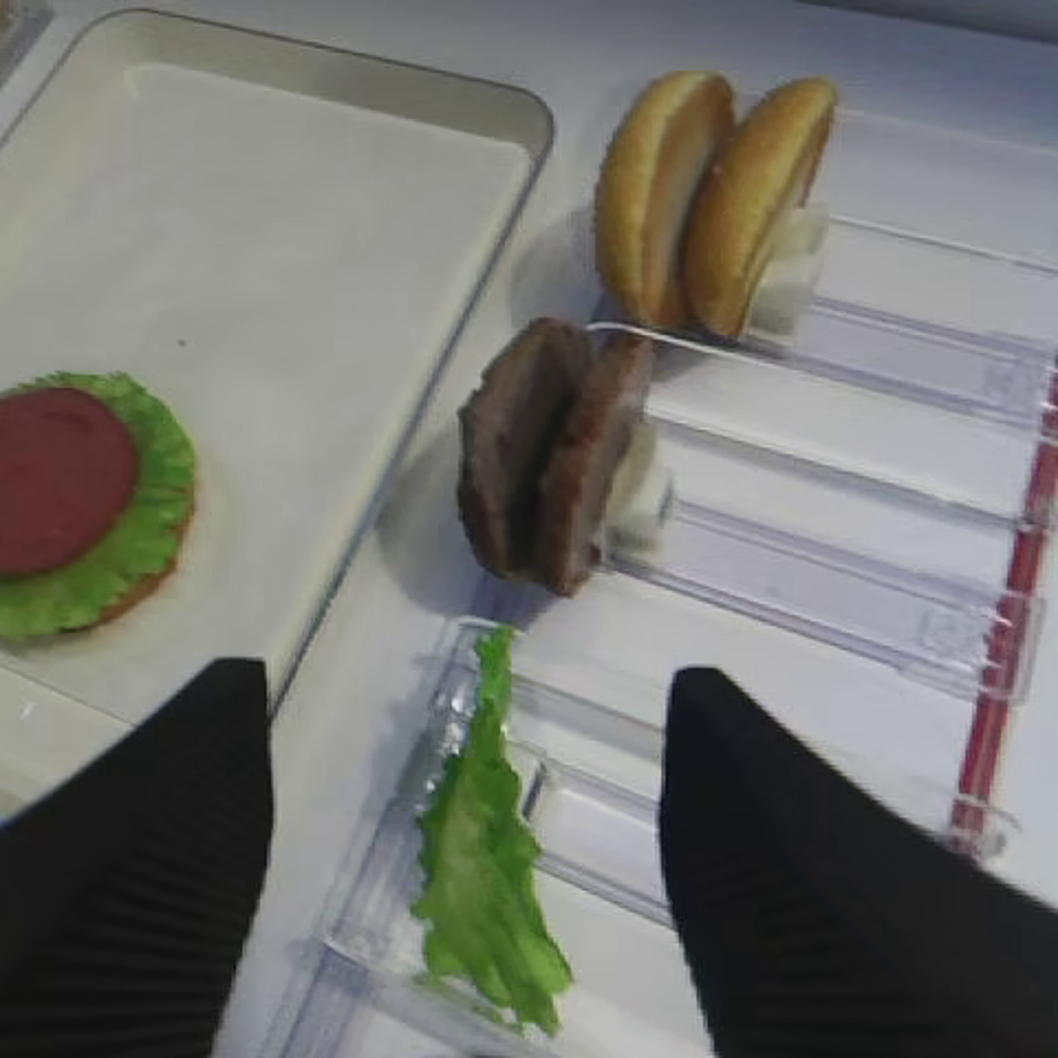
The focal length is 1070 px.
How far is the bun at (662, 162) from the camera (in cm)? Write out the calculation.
True size ≈ 8.3 cm
Opposite edges: (630, 315), (682, 73)
Size in pixels = √((682 - 630)² + (315 - 73)²) = 248 px
Depth = focal length · true size / size in pixels = 1070 · 8.3 / 248 = 35.8 cm
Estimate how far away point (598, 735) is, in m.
0.379
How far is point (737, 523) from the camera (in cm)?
40.5
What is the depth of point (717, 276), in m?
0.371
